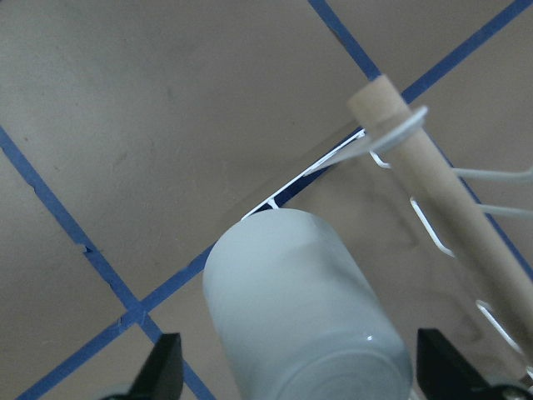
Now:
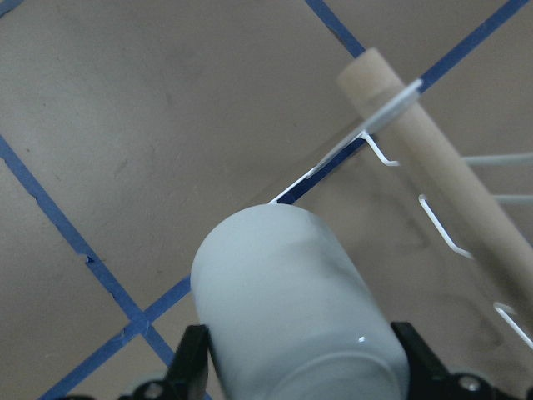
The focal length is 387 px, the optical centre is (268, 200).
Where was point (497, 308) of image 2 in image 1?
[479, 306]
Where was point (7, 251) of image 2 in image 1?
[4, 239]
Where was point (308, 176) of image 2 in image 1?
[305, 174]
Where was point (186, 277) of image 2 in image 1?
[183, 270]
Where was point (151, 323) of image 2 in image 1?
[148, 313]
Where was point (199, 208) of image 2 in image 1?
[197, 202]
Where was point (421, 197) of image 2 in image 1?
[413, 199]
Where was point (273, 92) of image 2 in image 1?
[273, 90]
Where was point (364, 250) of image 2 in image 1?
[356, 247]
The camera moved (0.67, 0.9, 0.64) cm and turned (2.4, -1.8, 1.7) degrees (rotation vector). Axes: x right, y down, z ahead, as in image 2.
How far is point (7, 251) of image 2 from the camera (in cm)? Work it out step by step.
Same point in image 1: (4, 239)
Lens distortion: small
With the camera's turn undone = (4, 239) rotated by (-2.4, 1.8, -1.7) degrees = (22, 262)
Shift in x = 22 − 7 = 15 px
Pixels from centre = 22 − 268 = -246 px
Depth = (focal length × move right − pixels from centre × move ahead) / shift = (387 × 0.67 − (-246) × 0.64) / 15 = (259.29 − (-157.44)) / 15 = 416.73 / 15 = 27.8 cm
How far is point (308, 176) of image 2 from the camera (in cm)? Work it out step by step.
Same point in image 1: (305, 174)
Lens distortion: small
With the camera's turn undone = (305, 174) rotated by (-2.4, 1.8, -1.7) degrees = (317, 189)
Shift in y = 189 − 176 = 13 px
Pixels from centre = 189 − 200 = -11 px
Depth = (focal length × move down − pixels from centre × move ahead) / shift = (387 × 0.9 − (-11) × 0.64) / 13 = (348.3 − (-7.04)) / 13 = 355.34 / 13 = 27.3 cm
